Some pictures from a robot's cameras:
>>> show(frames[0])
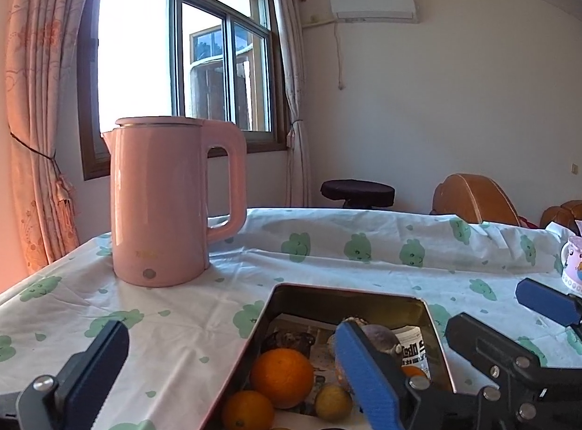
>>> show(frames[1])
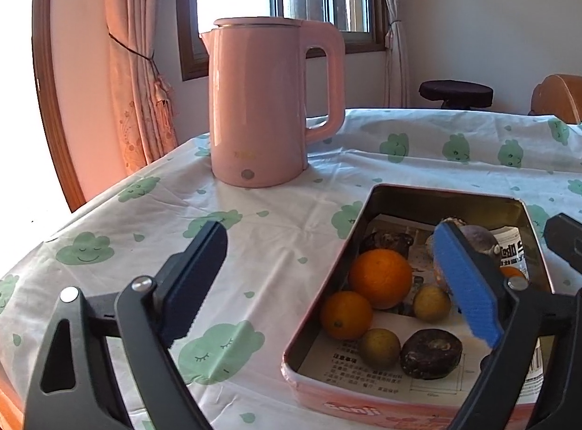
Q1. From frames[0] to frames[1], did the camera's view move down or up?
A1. Down.

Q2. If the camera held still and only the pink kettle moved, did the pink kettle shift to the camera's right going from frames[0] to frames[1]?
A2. Yes.

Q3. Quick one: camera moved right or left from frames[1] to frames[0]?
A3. Right.

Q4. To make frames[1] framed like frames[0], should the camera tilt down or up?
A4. Up.

